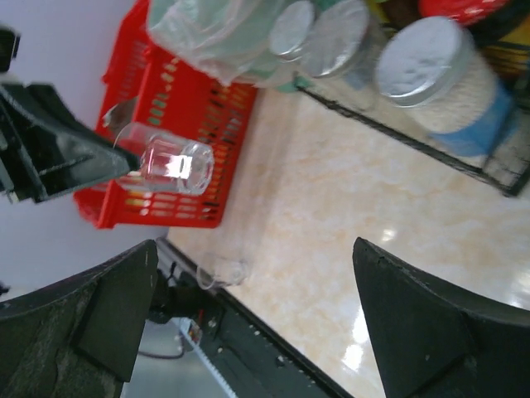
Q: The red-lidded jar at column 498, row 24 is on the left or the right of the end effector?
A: Right
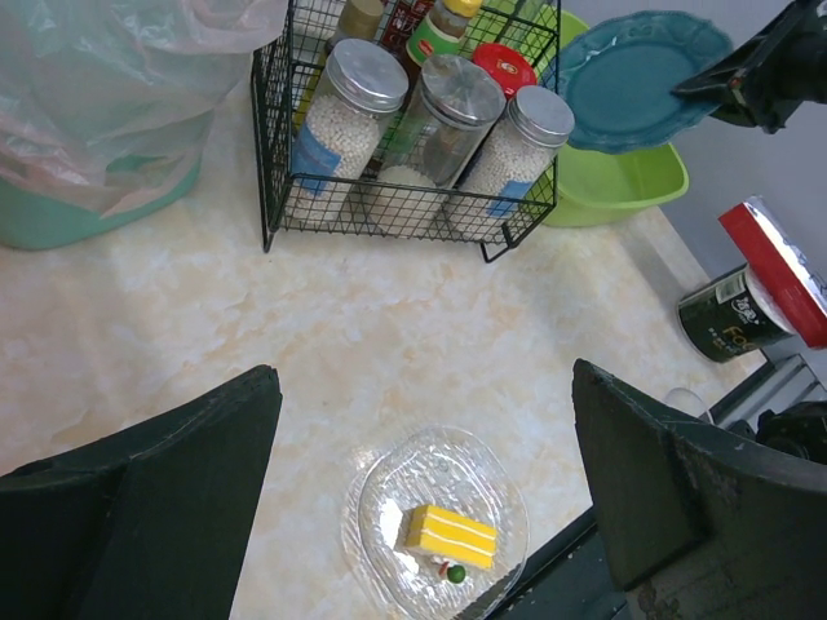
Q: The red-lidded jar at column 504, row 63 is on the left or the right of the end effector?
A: Right
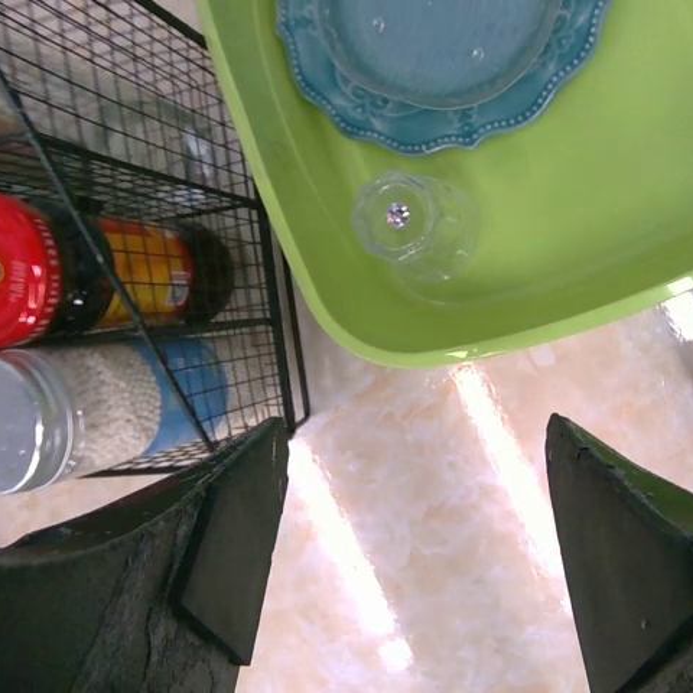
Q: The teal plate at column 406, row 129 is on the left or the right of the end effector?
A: Left
